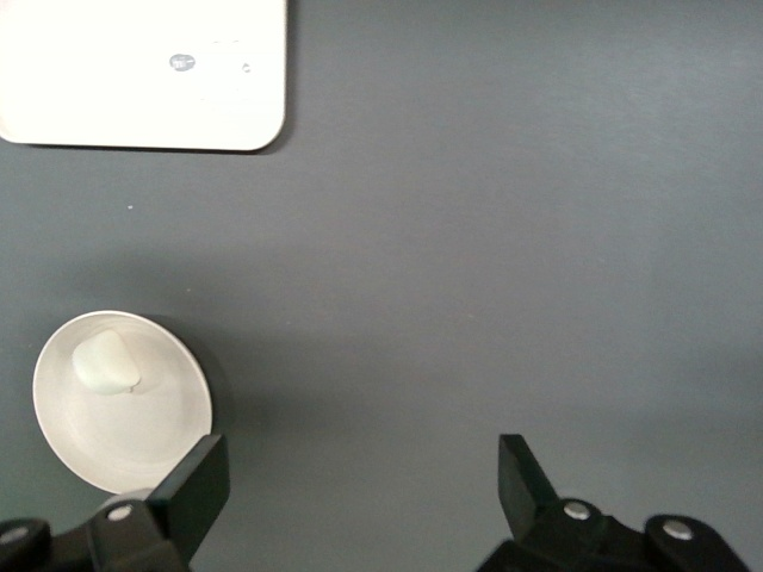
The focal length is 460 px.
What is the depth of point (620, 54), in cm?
38.2
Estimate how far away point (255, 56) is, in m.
0.419
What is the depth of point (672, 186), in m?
0.393
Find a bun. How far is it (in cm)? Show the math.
Pixel: (105, 362)
Edges: (90, 338), (118, 394)
Apparent size = √((118 - 90)² + (394 - 338)²) = 63 px
Physical size ≈ 6.5 cm
Distance = focal length × physical size / apparent size = 460 × 6.5 / 63 = 47.5 cm
